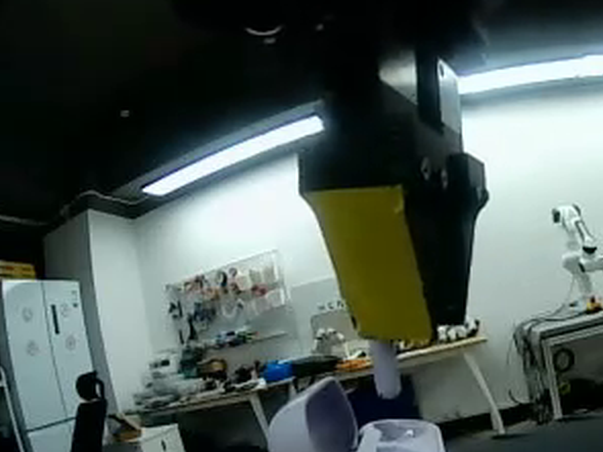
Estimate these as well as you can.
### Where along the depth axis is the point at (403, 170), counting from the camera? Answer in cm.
7.8 centimetres

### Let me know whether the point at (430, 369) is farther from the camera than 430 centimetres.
nope

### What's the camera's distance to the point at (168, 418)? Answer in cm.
318.8 centimetres

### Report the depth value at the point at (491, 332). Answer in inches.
106.1 inches

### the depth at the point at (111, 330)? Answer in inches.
133.4 inches

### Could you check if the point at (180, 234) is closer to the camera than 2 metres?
nope

